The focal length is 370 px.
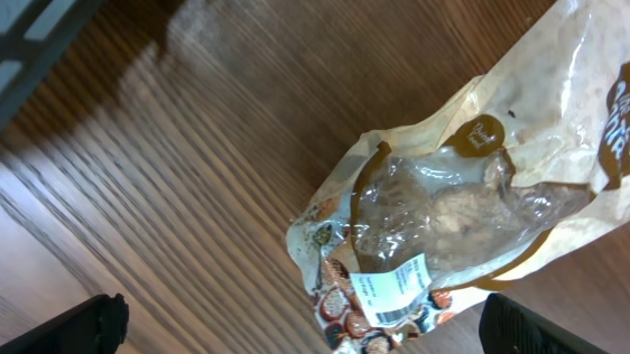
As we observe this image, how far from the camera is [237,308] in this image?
0.674 ft

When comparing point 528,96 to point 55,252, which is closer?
point 528,96

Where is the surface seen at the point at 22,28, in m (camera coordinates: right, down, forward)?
(-0.092, -0.047, 0.111)

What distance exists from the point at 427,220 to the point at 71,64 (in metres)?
0.184

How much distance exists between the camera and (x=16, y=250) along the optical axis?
18.5cm

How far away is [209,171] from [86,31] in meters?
0.087

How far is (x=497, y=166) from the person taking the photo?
17.3cm

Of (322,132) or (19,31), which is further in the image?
(322,132)

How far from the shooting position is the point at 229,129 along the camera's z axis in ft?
0.607

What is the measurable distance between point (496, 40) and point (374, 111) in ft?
0.238

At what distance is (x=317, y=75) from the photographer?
18.5cm

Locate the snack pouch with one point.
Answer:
(468, 196)

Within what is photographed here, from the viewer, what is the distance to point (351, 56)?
185 millimetres

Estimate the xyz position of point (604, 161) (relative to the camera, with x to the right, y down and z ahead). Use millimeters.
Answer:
(139, -7, 178)

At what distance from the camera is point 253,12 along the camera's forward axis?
0.577ft

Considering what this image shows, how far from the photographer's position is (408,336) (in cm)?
21.8

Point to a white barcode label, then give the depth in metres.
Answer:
(389, 300), 0.188 metres

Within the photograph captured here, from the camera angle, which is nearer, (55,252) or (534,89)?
(534,89)
